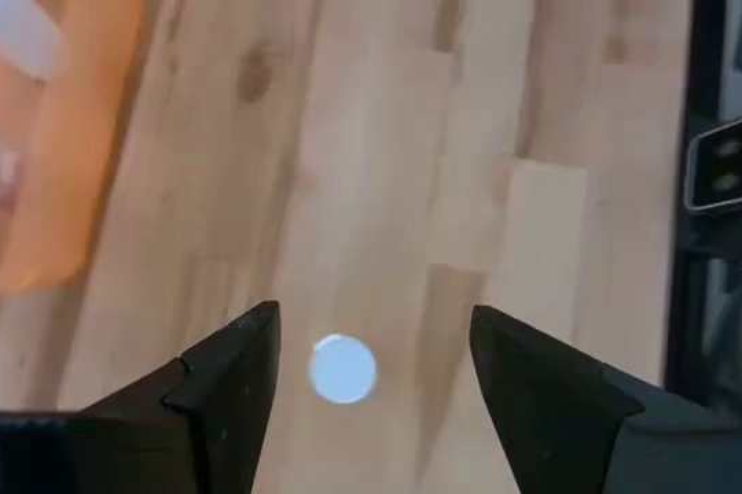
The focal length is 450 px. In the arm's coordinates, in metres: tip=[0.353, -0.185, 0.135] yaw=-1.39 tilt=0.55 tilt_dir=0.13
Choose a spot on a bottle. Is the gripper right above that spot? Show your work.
Bottle: at (10, 22)
Spot straight below the gripper: (353, 336)
Gap right in the picture ≈ -0.166 m
Gap up in the picture ≈ 0.146 m
Picture right, in the arm's axes = (cos(yaw), sin(yaw)) = (cos(-1.39), sin(-1.39)) = (0.180, -0.984)
Picture up, in the arm's axes = (-sin(yaw), cos(yaw)) = (0.984, 0.180)
Move = gap right × picture right + gap up × picture up = -0.166 × (0.180, -0.984) + 0.146 × (0.984, 0.180) = (0.114, 0.190) m
Goal = tip + move = (0.353, -0.185) + (0.114, 0.190) = (0.467, 0.005) m
Distance to move = √(0.114² + 0.190²) = 0.222 m
Lined up (within 0.02 m)? 0.222 ≥ 0.02, so no
